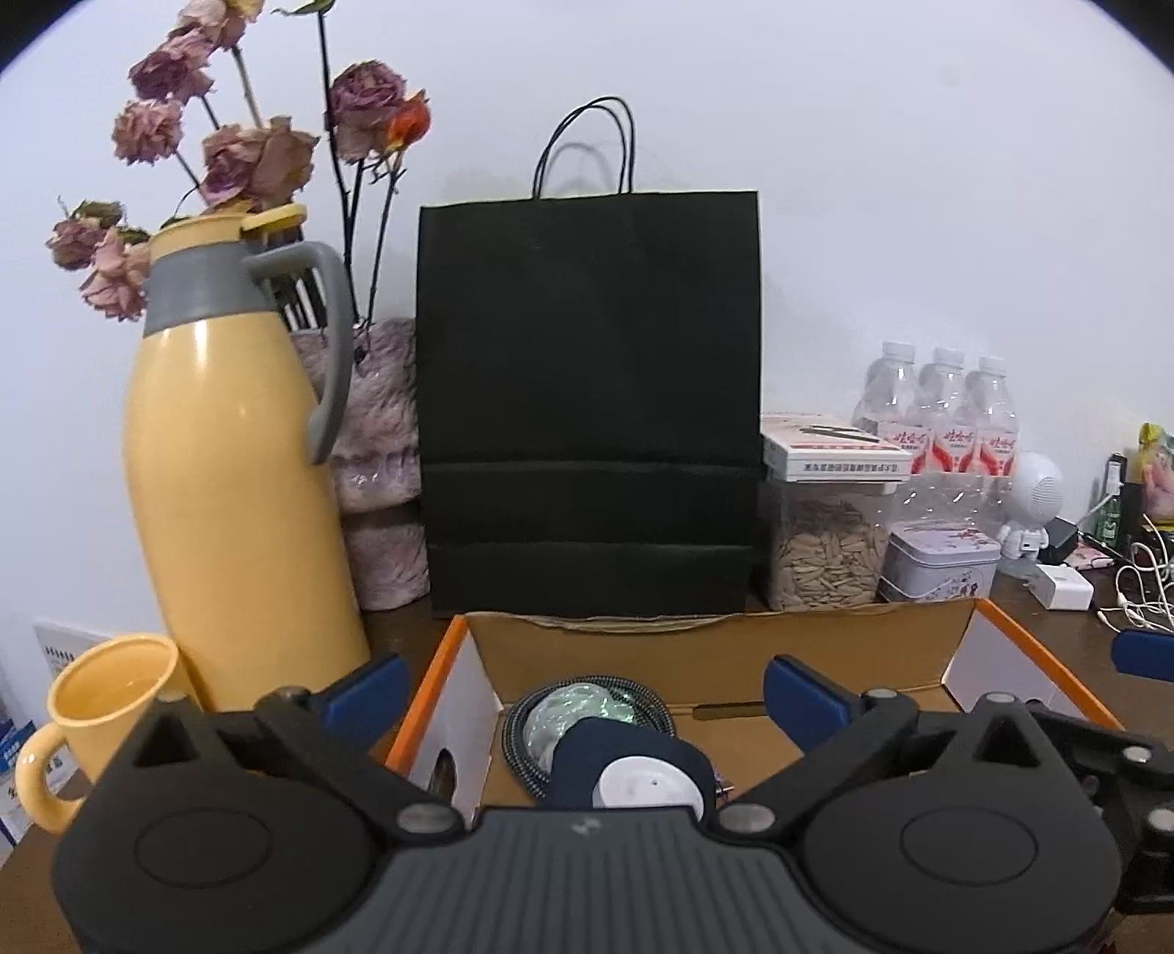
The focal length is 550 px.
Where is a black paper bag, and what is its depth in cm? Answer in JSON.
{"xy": [588, 397], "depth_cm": 38.0}
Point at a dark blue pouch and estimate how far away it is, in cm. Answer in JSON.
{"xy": [599, 744], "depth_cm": 21.6}
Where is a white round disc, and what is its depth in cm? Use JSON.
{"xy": [646, 789], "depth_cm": 18.1}
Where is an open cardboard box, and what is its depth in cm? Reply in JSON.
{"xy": [705, 646], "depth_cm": 29.7}
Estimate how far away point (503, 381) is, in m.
0.38
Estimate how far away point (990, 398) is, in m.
0.43
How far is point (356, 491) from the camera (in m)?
0.39
